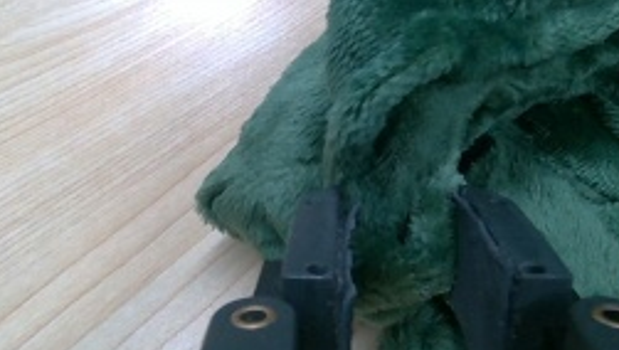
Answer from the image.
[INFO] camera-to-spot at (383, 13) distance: 96 millimetres
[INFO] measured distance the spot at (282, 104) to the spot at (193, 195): 64 millimetres
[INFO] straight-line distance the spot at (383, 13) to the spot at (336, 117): 20 millimetres
